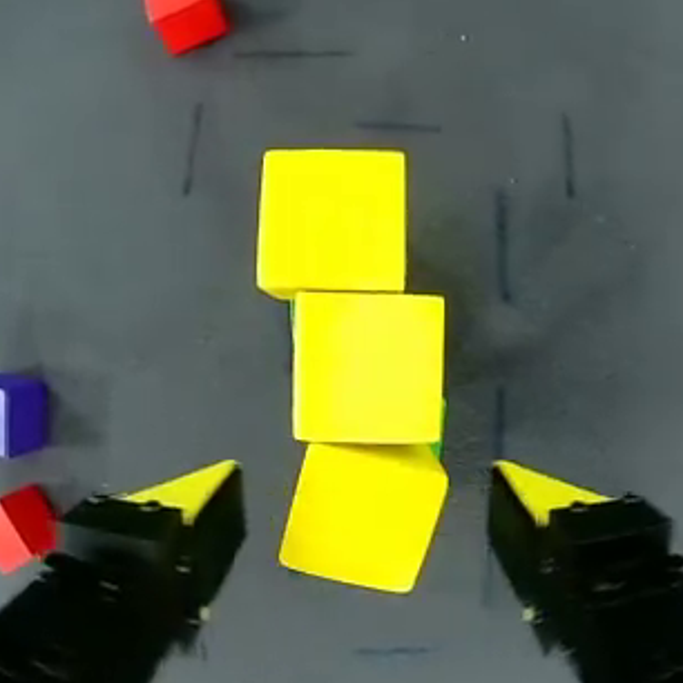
**Question:** From the camera's view, which side of the small yellow cube at pixel (x=364, y=349) faces away from the red cube at pixel (x=181, y=10), right or left, so a sideways reach there won't hit the red cube at pixel (x=181, y=10)?
**Answer:** right

**Question:** Which side of the red cube at pixel (x=181, y=10) would I tap, left or right as seen in the image, to move it farther from the small yellow cube at pixel (x=364, y=349)?
**Answer:** right

**Question:** If the purple cube at pixel (x=7, y=416) were knocked straight sideways toward the farther of the photo's left and right edges, which edge would it head for, left or right?
**Answer:** right

**Question:** In OpenGL-style texture coordinates with v = 0 at the bottom of the image, which has the greater v, the red cube at pixel (x=181, y=10) or the small yellow cube at pixel (x=364, y=349)?
**Answer:** the red cube

**Question:** Discarding the one that sits lower in the picture, which of the purple cube at pixel (x=7, y=416) or the red cube at pixel (x=181, y=10) is kept?
**Answer:** the red cube

**Question:** Suppose a laser rangefinder on the camera measures both. Which reflection returns sooner, the small yellow cube at pixel (x=364, y=349) or the red cube at pixel (x=181, y=10)?
**Answer:** the small yellow cube

